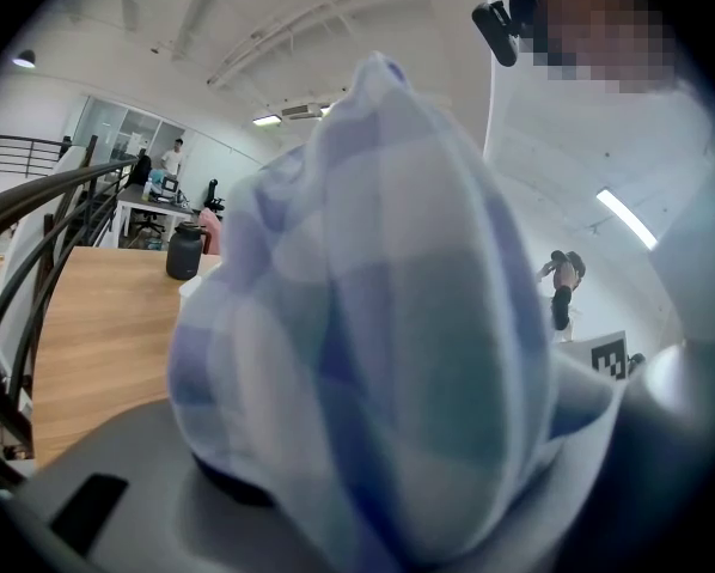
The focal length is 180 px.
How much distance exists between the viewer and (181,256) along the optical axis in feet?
1.639

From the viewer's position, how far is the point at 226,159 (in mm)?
3589

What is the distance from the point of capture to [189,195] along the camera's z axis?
3280 millimetres

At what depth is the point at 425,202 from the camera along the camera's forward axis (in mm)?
65

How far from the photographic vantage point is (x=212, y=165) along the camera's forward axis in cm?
338.5

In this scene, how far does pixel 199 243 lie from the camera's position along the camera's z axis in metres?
0.560

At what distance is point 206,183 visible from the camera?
3493 millimetres

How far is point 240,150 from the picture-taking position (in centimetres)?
373.2
